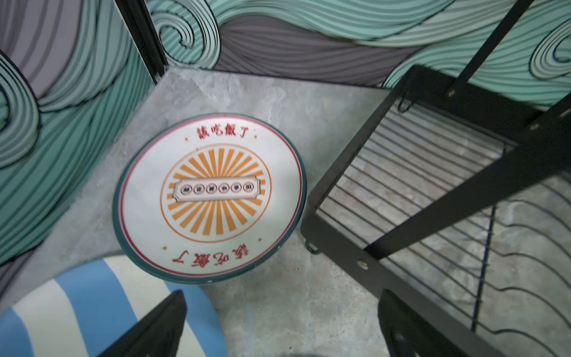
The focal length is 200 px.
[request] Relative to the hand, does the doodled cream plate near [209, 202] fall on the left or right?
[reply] Going by the photo, left.
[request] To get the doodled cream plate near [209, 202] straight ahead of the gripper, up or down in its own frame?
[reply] Shift down.
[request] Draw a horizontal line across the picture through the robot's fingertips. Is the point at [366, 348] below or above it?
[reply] The point at [366, 348] appears below the robot's fingertips in the picture.
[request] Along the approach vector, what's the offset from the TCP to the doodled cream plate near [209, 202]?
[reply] About 13.1 cm.
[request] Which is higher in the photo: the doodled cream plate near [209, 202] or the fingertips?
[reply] In the photo, the doodled cream plate near [209, 202] appears higher than the fingertips.
